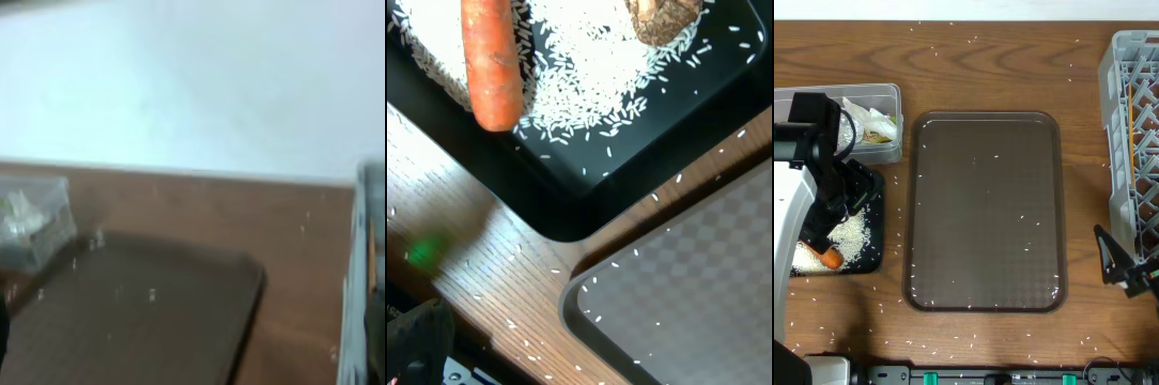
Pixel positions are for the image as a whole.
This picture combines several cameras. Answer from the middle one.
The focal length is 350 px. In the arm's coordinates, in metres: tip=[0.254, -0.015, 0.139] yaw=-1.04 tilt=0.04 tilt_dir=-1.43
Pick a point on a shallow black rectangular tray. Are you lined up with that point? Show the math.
Shallow black rectangular tray: pixel (562, 214)
Going straight down, the gripper lands at: (607, 142)
Offset right in the image: about -0.031 m
Offset up in the image: about -0.047 m
Image right, in the arm's axes = (cos(yaw), sin(yaw)) = (cos(-1.04), sin(-1.04)) = (0.506, -0.862)
Image up, in the arm's axes = (-sin(yaw), cos(yaw)) = (0.862, 0.506)
Move = offset right * image right + offset up * image up = -0.031 * (0.506, -0.862) + (-0.047) * (0.862, 0.506) = (-0.056, 0.003) m
New position = tip + move = (0.254, -0.015) + (-0.056, 0.003) = (0.198, -0.012) m
Distance to move = sqrt((-0.056)^2 + 0.003^2) = 0.056 m
Lined up (within 0.02 m)? 0.056 >= 0.02, so no
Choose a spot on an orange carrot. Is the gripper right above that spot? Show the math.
Orange carrot: pixel (492, 64)
Going straight down, the gripper lands at: (607, 142)
Offset right in the image: about -0.059 m
Offset up in the image: about 0.051 m
Image right, in the arm's axes = (cos(yaw), sin(yaw)) = (cos(-1.04), sin(-1.04)) = (0.506, -0.862)
Image up, in the arm's axes = (-sin(yaw), cos(yaw)) = (0.862, 0.506)
Move = offset right * image right + offset up * image up = -0.059 * (0.506, -0.862) + 0.051 * (0.862, 0.506) = (0.014, 0.077) m
New position = tip + move = (0.254, -0.015) + (0.014, 0.077) = (0.268, 0.062) m
Distance to move = sqrt(0.014^2 + 0.077^2) = 0.078 m
Lined up (within 0.02 m)? 0.078 >= 0.02, so no
